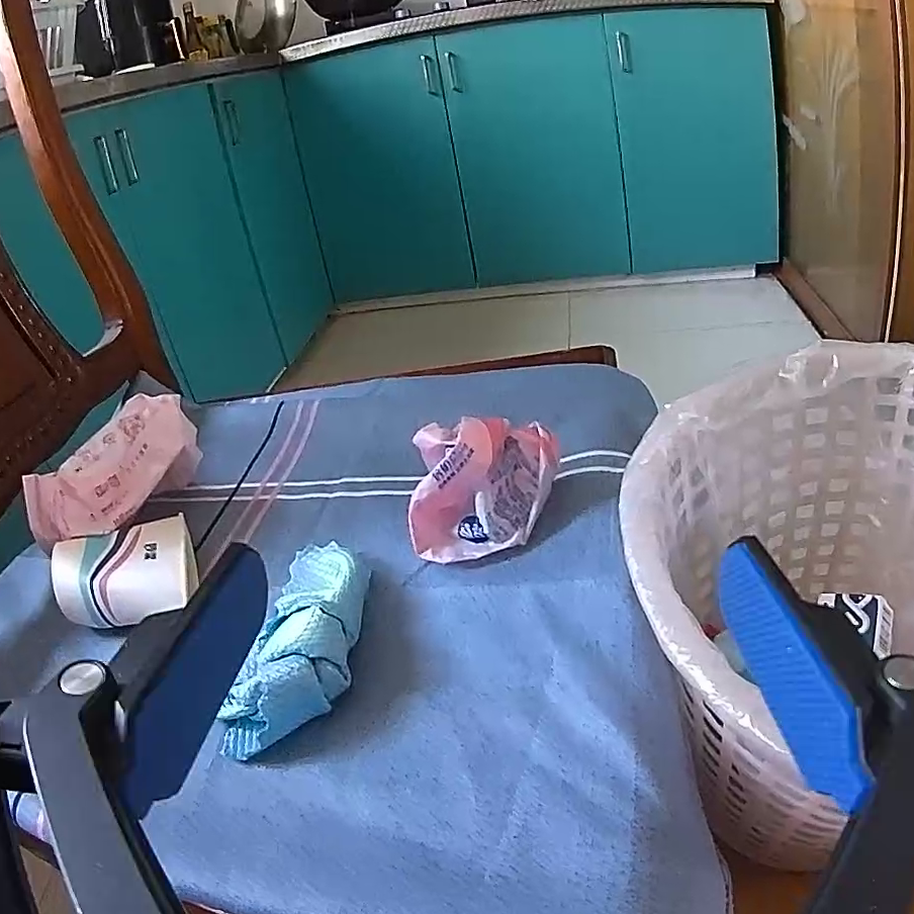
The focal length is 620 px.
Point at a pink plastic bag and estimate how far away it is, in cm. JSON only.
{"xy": [481, 496], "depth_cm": 29.8}
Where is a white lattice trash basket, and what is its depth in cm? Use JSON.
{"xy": [913, 478], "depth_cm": 33.5}
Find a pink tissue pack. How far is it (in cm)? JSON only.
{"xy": [144, 450], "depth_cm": 35.3}
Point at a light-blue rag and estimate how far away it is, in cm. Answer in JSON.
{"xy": [295, 669], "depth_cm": 22.0}
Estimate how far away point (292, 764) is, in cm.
21.2
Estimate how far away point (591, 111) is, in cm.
142.4
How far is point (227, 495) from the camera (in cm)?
39.3
